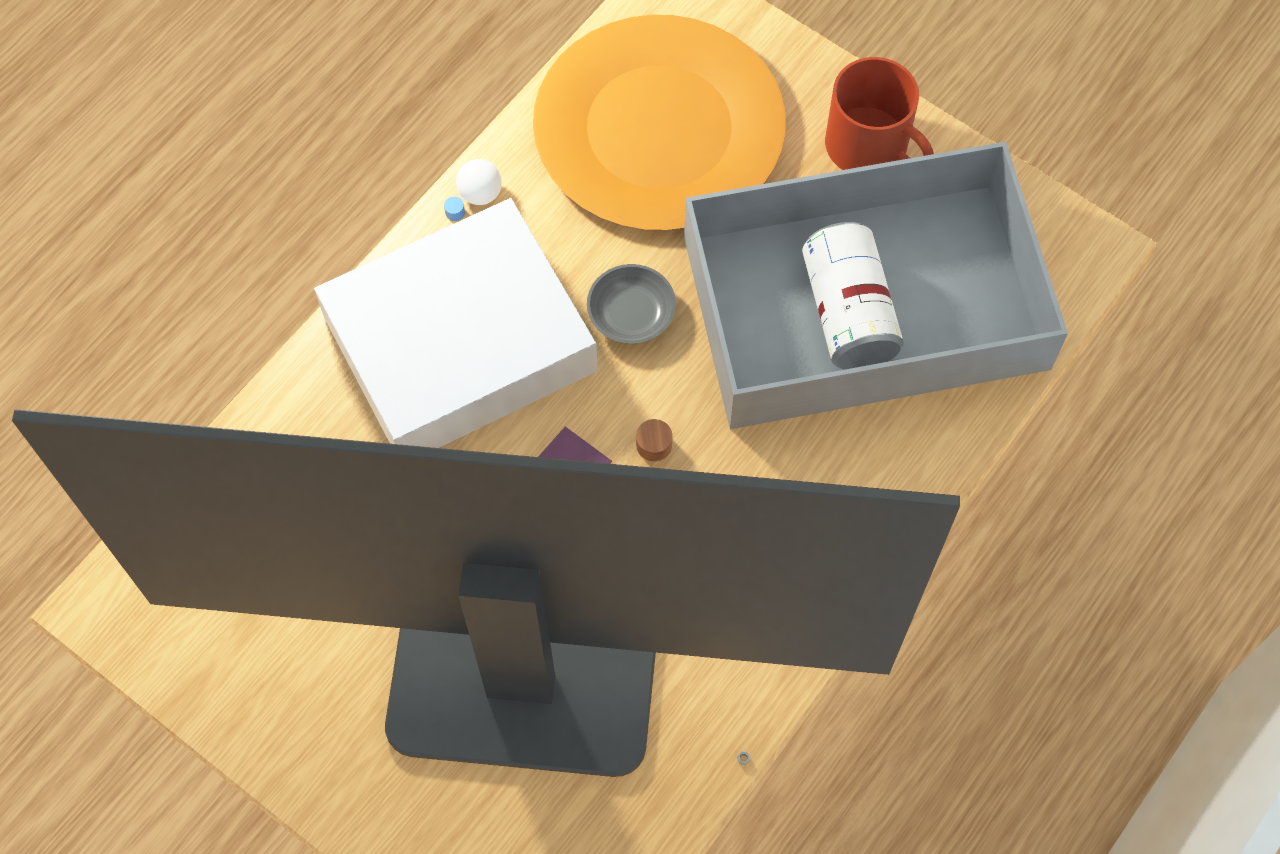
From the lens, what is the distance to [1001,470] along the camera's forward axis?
2592mm

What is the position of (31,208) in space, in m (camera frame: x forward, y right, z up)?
(2.759, -0.884, 0.317)

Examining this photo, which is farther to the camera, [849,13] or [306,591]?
[849,13]

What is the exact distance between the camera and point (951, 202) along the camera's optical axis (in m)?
1.80

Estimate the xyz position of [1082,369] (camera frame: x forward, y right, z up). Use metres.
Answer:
(2.652, 0.618, 0.080)

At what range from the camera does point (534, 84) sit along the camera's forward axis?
1856 mm

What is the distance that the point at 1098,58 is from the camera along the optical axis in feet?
9.38

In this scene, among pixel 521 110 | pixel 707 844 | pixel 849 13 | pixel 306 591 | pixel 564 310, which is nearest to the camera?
pixel 306 591

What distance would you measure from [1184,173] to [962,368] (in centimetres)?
124.6

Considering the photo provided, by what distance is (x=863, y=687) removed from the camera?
2470 mm

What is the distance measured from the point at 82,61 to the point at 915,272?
62.97 inches

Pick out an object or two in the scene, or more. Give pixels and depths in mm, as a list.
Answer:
- box (458, 329): 1684 mm
- bowl (631, 303): 1755 mm

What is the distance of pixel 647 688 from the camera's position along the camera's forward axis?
1.60 meters

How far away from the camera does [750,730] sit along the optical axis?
159.8 centimetres

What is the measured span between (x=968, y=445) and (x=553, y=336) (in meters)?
0.38

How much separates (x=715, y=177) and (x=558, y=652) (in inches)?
19.28

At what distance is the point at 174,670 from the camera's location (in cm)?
162.0

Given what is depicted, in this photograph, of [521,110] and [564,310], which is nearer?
[564,310]
